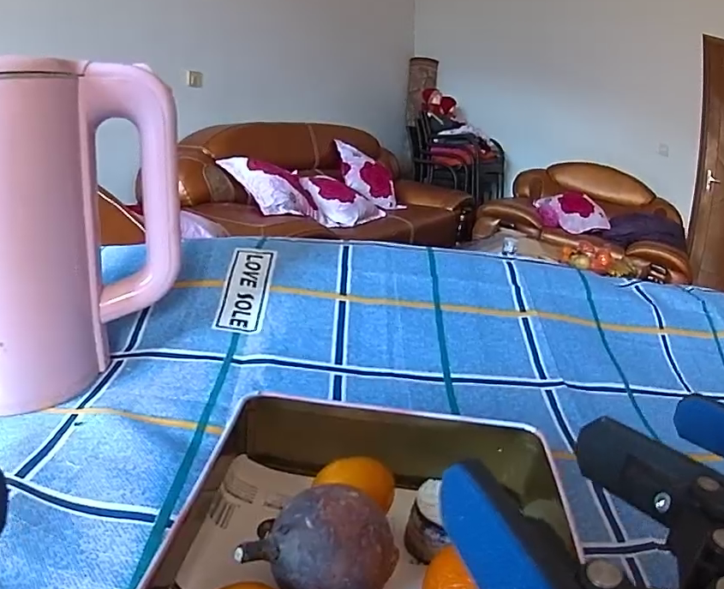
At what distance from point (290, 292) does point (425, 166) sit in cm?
378.1

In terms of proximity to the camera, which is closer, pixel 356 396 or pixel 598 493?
pixel 598 493

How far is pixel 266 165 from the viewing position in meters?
2.397

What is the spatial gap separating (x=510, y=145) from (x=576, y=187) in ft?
2.597

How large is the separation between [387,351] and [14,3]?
226.3 cm

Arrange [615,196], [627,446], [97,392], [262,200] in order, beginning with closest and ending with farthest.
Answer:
[627,446], [97,392], [262,200], [615,196]

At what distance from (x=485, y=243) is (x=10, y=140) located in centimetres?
295.2

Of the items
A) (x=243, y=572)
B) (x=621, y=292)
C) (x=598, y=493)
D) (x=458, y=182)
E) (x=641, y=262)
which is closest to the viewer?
(x=243, y=572)

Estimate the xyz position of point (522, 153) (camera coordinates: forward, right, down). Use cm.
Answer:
(412.0, 137.6, -114.6)

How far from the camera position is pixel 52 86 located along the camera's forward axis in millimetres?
236

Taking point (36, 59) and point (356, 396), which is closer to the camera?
point (36, 59)

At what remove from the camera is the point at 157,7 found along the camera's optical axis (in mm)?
2212

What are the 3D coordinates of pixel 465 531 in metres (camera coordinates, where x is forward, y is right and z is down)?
(0.101, 0.024, 0.048)

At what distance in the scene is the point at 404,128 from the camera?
4376mm

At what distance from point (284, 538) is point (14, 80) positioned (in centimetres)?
25.9

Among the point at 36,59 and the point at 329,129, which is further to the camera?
the point at 329,129

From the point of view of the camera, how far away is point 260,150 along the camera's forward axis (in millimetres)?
2669

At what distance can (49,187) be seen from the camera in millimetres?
252

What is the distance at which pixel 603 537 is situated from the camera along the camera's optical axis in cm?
23.2

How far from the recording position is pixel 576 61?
371.5 centimetres

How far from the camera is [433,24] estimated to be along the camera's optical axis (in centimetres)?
422.7

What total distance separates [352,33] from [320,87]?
59.0 cm

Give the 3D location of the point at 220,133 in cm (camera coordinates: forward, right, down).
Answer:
(256.0, -70.2, -84.3)
